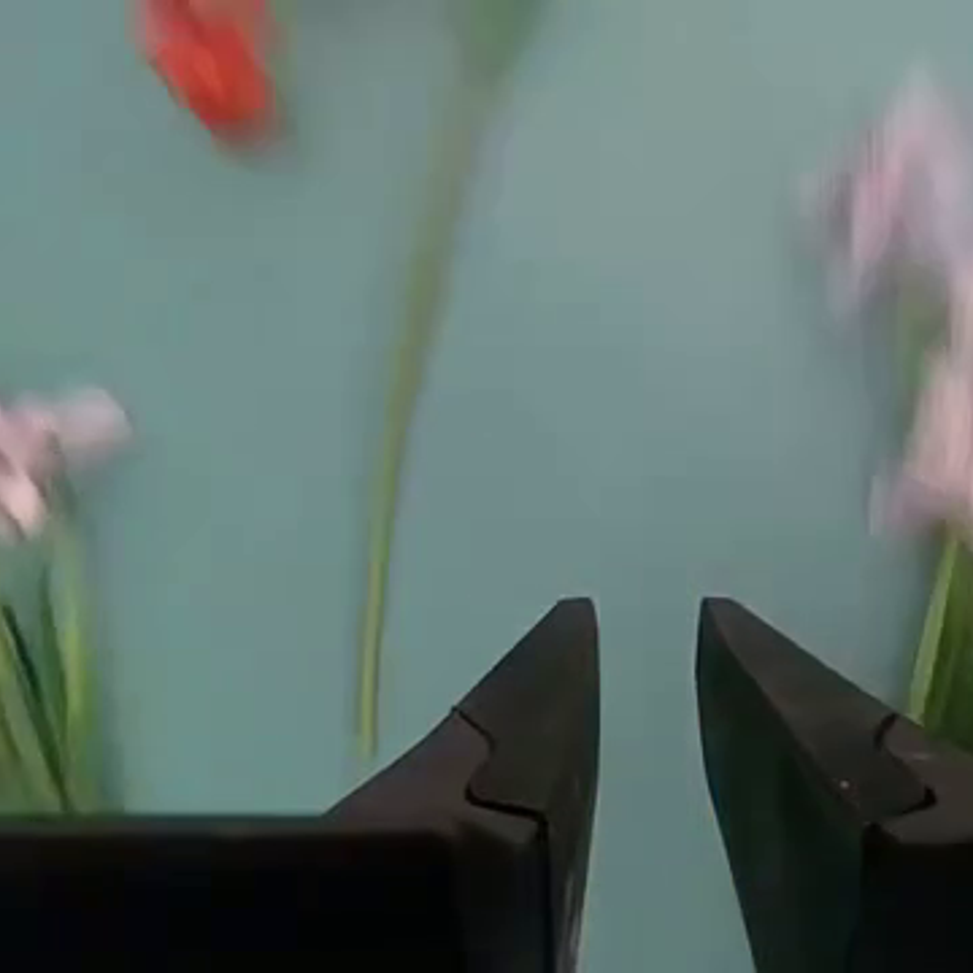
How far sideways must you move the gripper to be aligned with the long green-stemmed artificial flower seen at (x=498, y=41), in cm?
2.8 cm left.
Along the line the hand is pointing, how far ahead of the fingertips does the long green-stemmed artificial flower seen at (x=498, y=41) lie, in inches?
Around 6.3 in to go.
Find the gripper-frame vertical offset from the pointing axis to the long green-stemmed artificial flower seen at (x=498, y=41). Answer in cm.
The gripper should go 8.6 cm up.
